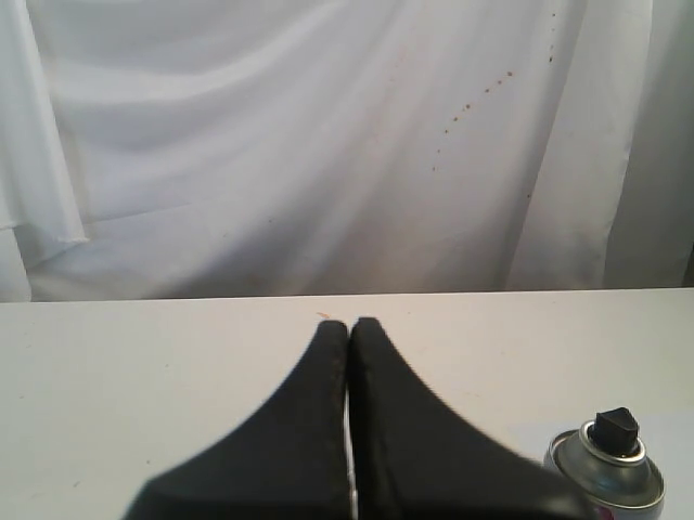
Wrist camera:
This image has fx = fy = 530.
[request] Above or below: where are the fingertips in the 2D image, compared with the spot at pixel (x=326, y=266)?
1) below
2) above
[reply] 1
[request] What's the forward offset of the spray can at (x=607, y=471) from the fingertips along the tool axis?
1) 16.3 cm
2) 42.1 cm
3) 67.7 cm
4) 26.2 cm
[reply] 1
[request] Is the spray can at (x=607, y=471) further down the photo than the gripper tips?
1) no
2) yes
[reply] 2
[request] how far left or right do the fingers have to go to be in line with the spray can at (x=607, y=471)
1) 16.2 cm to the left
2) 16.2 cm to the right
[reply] 2
